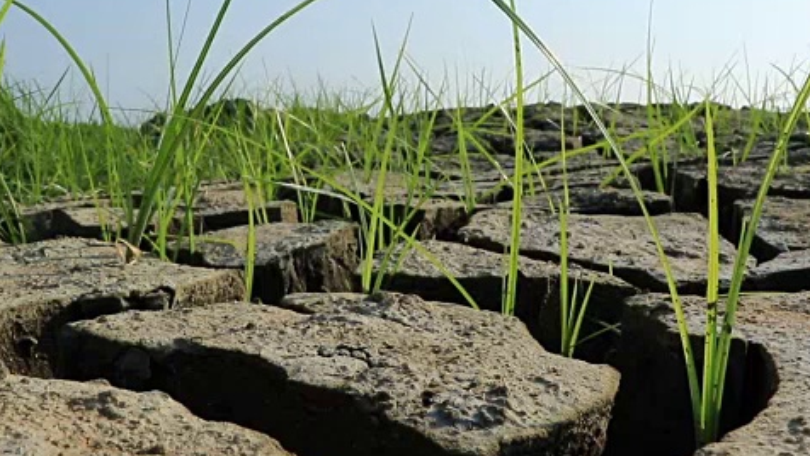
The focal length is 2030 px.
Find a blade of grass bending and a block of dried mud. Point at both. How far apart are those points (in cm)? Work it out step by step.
Blade of grass bending: at (594, 118), depth ≈ 99.1 cm
Block of dried mud: at (611, 244), depth ≈ 138.1 cm
Gap across the image ≈ 9.2 cm
Depth gap = 138.1 - 99.1 = 39.0 cm
Distance = sqrt(gap across the image^2 + depth gap^2) = sqrt(9.2^2 + 39.0^2) = 40.1 cm
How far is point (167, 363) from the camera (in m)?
1.051
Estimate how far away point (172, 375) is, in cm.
105.0
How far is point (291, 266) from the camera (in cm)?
131.2
